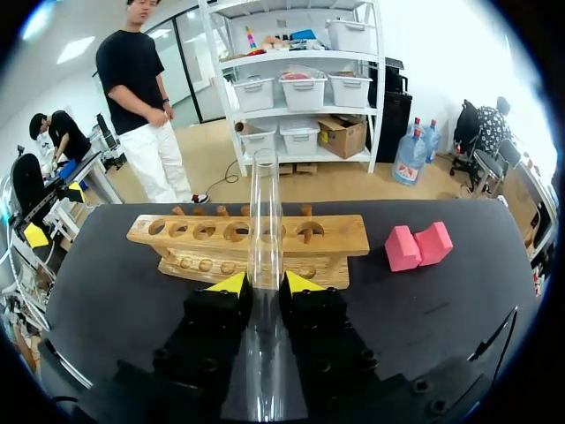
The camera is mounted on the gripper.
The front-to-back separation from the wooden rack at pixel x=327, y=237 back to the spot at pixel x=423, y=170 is 1.269 m.
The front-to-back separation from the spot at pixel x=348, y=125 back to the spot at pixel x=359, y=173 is 0.230 m.
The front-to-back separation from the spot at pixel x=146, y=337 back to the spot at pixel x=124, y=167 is 2.357 m.
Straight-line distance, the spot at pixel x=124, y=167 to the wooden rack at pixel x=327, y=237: 3.625 m.
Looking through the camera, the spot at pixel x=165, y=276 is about 0.216 m away.
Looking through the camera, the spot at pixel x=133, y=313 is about 0.172 m away.
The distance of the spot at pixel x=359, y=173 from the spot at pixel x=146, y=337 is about 1.682 m.
